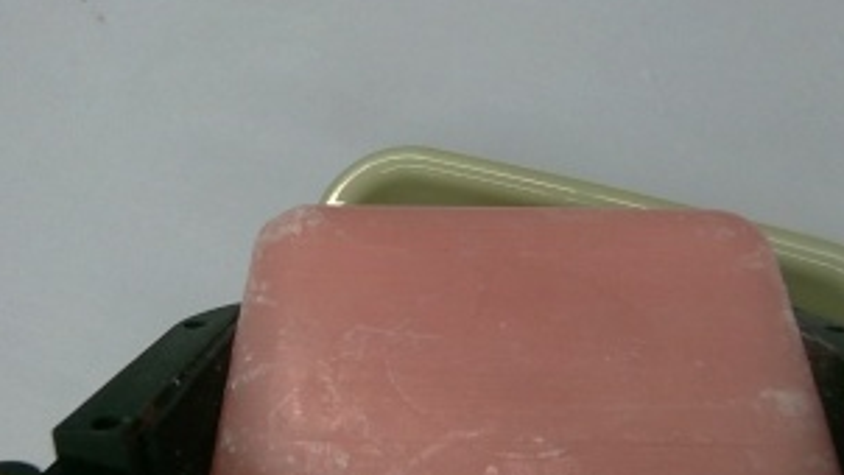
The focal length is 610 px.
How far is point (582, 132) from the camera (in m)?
0.17
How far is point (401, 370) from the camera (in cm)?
7.4
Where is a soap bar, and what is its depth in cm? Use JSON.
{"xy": [524, 423], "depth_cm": 7.0}
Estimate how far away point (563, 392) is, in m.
0.07
